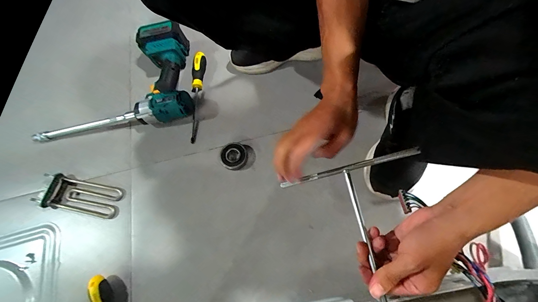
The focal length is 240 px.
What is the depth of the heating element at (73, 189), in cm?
53.4
